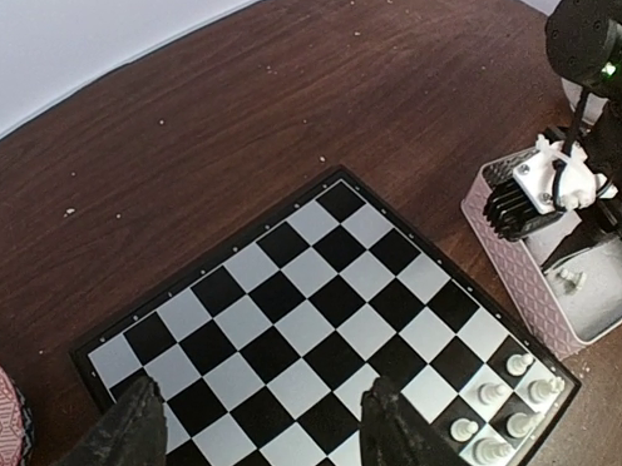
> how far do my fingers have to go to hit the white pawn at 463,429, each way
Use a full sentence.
The end effector reaches the white pawn at 463,429 with its fingertips after moving 13.6 centimetres right, 15.8 centimetres down and 7.7 centimetres forward.
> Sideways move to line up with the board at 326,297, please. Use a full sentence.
Lining my fingers up with the board at 326,297 takes a sideways move of 4.7 centimetres right.
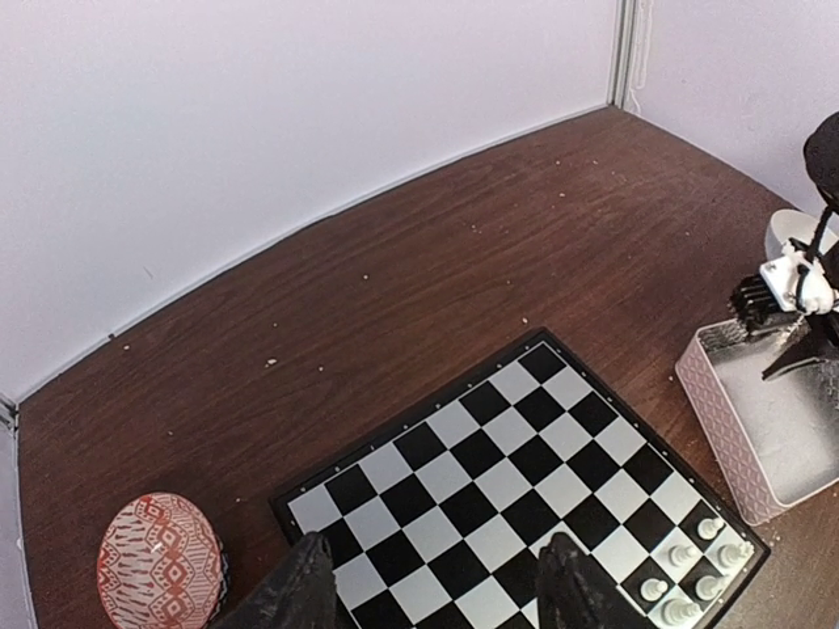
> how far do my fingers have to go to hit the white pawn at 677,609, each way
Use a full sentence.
The end effector reaches the white pawn at 677,609 with its fingertips after moving 16.7 centimetres right, 18.4 centimetres down and 6.7 centimetres forward.
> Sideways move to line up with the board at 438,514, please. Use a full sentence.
Lining my fingers up with the board at 438,514 takes a sideways move of 0.3 centimetres right.
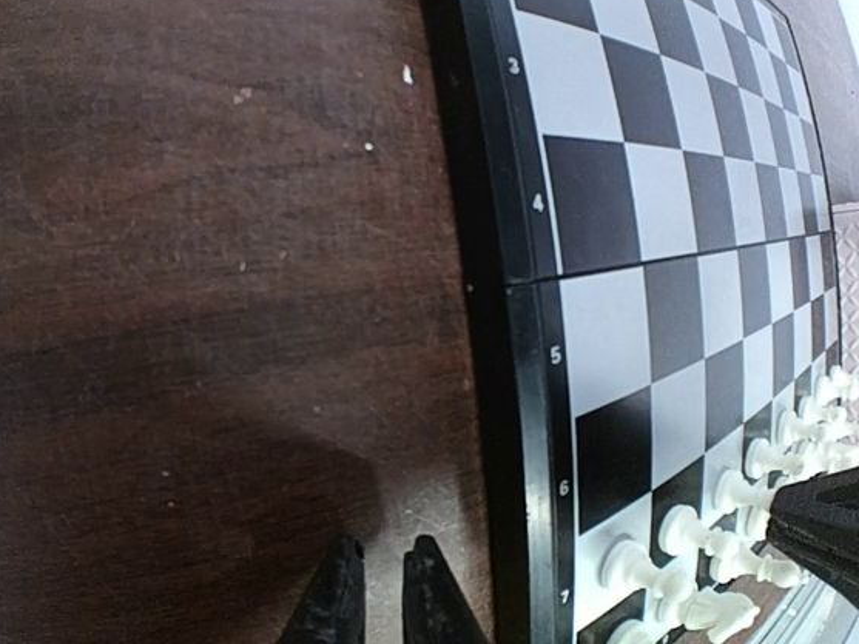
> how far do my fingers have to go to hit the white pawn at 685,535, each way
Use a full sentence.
The end effector reaches the white pawn at 685,535 with its fingertips after moving 9.2 centimetres right, 3.4 centimetres down and 2.3 centimetres forward.
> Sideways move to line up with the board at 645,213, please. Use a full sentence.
Lining my fingers up with the board at 645,213 takes a sideways move of 6.9 centimetres right.
